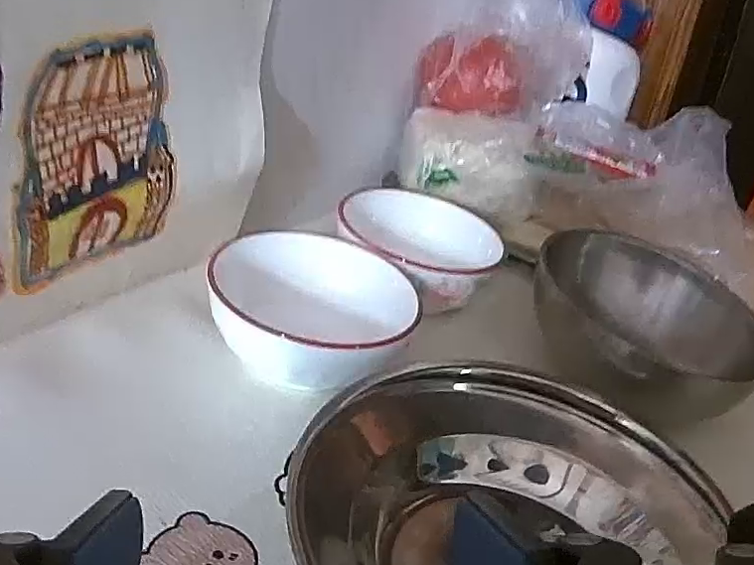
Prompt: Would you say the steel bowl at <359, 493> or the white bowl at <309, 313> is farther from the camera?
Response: white bowl

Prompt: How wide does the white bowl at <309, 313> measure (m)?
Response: 0.086

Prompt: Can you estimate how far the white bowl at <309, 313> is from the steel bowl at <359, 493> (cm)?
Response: 12.3

